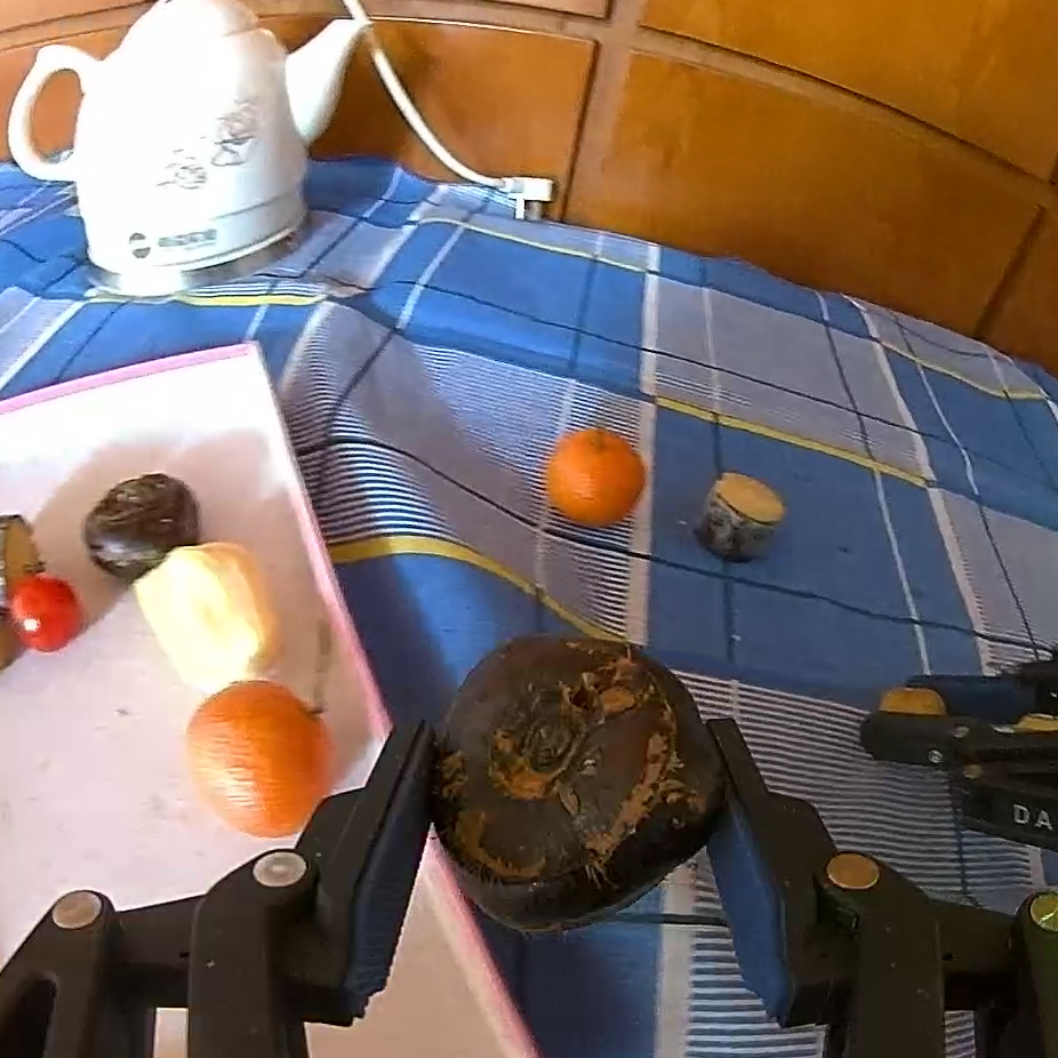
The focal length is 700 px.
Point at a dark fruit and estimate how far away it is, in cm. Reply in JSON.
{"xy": [577, 777], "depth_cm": 9.2}
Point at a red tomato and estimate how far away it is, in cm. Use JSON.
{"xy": [43, 607], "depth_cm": 18.0}
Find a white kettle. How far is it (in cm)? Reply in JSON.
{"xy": [197, 127], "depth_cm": 29.0}
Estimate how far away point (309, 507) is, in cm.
21.9
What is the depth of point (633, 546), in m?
0.284
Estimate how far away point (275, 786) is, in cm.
15.5
